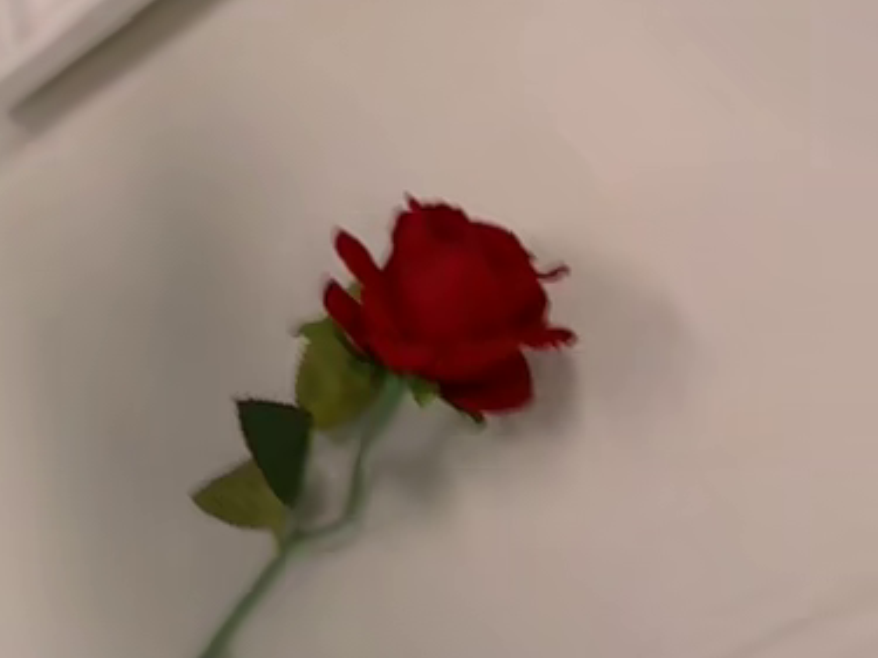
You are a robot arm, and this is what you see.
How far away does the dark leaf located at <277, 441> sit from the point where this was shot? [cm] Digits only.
33.7
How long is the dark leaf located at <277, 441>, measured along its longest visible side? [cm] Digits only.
3.3
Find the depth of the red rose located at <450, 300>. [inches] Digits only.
12.1
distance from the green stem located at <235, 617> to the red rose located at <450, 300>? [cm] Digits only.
16.2
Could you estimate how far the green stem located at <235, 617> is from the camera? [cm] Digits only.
37.3
